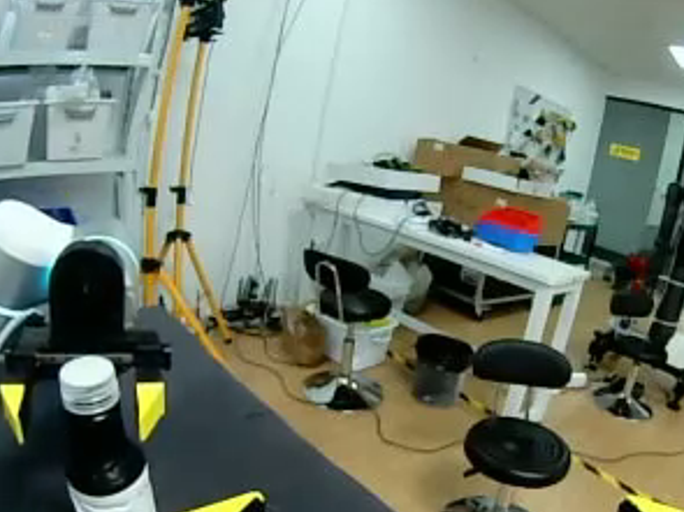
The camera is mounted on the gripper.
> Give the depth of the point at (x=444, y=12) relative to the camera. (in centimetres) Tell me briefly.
The estimated depth of the point at (x=444, y=12) from the camera is 300.2cm.
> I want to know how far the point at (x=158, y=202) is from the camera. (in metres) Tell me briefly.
The z-distance from the camera to the point at (x=158, y=202) is 2.227m.
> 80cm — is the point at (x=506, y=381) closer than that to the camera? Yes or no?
no
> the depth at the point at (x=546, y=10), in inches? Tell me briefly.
From the viewpoint of this photo, the point at (x=546, y=10) is 130.6in away.
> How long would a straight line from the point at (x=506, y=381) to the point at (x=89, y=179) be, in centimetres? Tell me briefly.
The point at (x=506, y=381) and the point at (x=89, y=179) are 197.3cm apart.
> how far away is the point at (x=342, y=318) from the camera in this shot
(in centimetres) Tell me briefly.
The depth of the point at (x=342, y=318) is 186.1cm.
